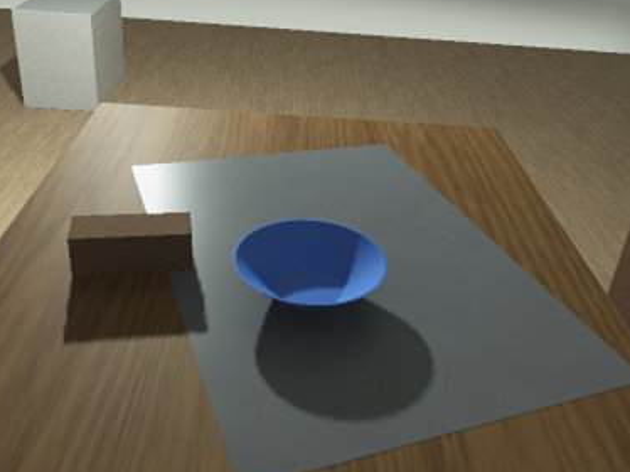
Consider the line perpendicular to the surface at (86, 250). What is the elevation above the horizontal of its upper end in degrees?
0
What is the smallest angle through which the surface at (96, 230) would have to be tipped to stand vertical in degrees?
88
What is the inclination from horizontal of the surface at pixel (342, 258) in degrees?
41
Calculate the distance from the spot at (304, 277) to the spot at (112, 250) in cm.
16.1
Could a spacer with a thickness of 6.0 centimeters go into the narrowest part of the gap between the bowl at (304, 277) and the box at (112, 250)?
no
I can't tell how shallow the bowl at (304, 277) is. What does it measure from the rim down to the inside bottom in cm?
2.9
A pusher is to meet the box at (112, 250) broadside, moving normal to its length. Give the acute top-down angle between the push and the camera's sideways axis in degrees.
76
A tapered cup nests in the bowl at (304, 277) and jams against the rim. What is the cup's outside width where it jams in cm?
12.2
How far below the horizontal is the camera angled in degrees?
31
